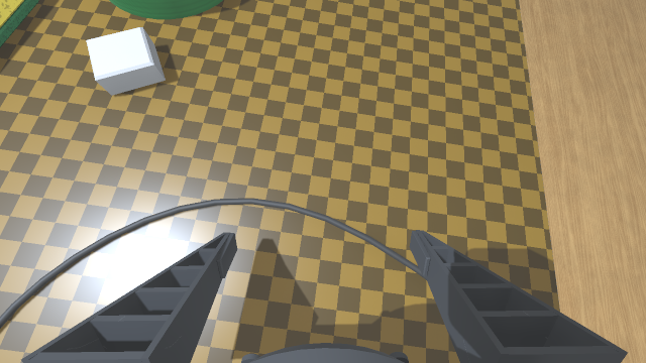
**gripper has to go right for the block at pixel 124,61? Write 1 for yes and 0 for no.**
0

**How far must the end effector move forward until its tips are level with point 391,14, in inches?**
5.8 inches

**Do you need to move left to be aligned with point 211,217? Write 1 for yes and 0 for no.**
1

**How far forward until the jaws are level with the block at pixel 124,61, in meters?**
0.076 meters

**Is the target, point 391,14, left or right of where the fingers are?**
right

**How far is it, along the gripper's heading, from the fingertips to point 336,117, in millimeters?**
79 millimeters

